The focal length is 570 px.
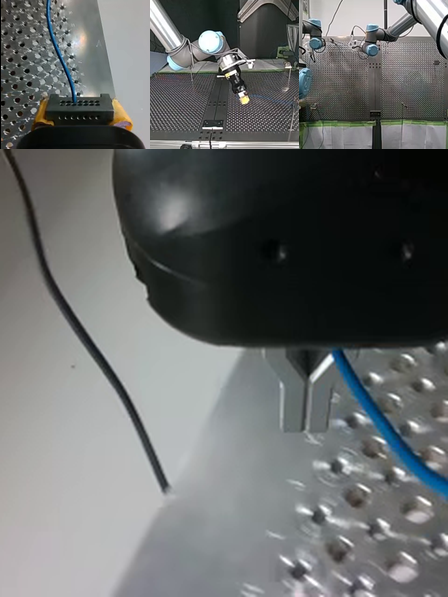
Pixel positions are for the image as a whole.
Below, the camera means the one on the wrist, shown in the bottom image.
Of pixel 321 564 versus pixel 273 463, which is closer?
pixel 321 564

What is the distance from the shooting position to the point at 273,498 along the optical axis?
0.664ft

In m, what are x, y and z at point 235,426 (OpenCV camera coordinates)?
(0.005, 0.022, 0.230)

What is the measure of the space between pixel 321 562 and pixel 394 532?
25 millimetres

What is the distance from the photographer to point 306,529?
19.0cm

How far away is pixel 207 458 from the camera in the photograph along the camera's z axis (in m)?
0.22

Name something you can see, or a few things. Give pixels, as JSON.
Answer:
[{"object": "thin black wire", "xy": [86, 336]}, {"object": "blue cable", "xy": [439, 480]}]

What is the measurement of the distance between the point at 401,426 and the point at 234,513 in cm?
6.9

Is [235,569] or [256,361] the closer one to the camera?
[235,569]

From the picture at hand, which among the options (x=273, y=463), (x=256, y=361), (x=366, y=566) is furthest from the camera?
(x=256, y=361)

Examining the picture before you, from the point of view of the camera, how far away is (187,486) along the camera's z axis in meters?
0.22

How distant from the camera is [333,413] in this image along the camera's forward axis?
0.711 feet

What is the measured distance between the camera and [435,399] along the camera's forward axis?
0.20 m

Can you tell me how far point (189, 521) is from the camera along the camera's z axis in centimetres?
20.8

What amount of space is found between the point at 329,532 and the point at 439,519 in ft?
0.12

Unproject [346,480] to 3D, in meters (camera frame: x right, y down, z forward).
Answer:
(0.043, 0.038, 0.197)

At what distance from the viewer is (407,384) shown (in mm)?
213
